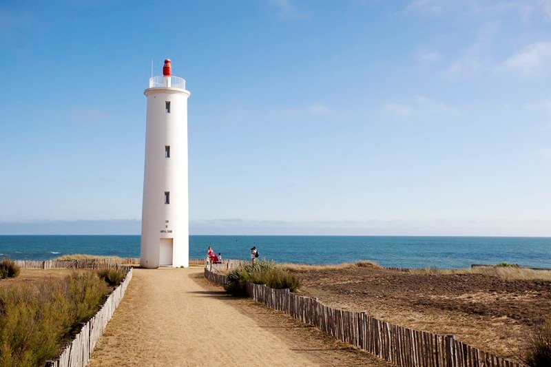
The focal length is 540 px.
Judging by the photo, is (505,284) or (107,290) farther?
(505,284)

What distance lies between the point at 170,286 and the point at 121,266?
806 centimetres

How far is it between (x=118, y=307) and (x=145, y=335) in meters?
4.96

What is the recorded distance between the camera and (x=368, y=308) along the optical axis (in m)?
17.6

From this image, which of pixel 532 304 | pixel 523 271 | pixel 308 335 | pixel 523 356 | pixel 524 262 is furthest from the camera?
pixel 524 262

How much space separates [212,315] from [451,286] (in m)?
12.0

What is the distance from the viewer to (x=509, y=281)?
81.4ft

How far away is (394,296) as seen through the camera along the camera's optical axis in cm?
2064

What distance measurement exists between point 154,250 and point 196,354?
22.9 meters

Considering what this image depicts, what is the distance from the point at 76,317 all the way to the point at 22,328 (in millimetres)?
3993

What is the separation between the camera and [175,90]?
1332 inches

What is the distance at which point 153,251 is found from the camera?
33.2 meters

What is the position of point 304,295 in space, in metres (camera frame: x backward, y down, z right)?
(-20.92, 4.32, 1.11)

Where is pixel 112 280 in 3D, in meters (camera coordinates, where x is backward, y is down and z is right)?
(-23.95, 4.30, -7.21)

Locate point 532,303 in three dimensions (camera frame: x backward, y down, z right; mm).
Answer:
(-17719, 3926, 8404)

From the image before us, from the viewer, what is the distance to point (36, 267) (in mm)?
34000

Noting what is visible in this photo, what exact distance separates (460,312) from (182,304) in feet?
29.4

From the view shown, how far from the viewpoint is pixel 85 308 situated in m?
13.9

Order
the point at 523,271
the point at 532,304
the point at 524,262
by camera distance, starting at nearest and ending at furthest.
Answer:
1. the point at 532,304
2. the point at 523,271
3. the point at 524,262

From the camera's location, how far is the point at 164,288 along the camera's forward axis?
2319cm

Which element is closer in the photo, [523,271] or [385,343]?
[385,343]

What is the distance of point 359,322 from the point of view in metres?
11.7

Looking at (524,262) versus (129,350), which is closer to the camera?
(129,350)
